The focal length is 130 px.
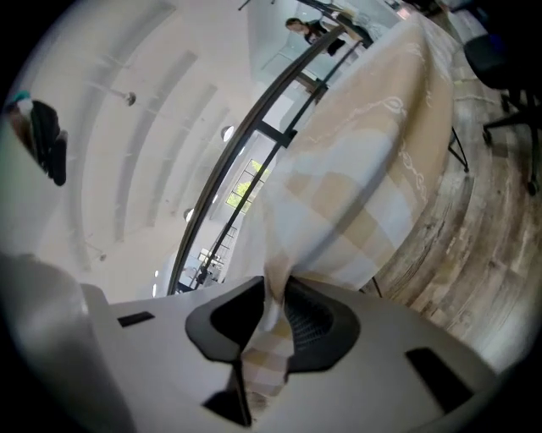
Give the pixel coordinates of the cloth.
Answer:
[363,194]

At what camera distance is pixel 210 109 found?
336.9 cm

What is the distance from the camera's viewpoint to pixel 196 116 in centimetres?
306.3

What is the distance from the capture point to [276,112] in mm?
3330

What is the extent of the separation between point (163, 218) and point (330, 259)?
5.877 metres

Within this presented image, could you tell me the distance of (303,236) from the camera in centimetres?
10.7

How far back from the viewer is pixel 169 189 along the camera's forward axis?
150.53 inches

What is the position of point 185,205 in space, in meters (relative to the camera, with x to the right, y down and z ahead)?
(-3.844, -0.446, 5.017)

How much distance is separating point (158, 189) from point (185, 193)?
4.497 ft

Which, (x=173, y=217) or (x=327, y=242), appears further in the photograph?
(x=173, y=217)

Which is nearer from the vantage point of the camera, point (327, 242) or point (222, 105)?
point (327, 242)

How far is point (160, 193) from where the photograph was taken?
3.495 meters

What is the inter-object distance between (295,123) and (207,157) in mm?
5464

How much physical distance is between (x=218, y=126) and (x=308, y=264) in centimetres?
589.8

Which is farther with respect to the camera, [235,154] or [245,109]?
[245,109]

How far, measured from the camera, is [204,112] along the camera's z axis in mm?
3237

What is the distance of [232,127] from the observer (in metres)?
3.311

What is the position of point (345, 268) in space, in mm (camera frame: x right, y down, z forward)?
(66, 48, 101)
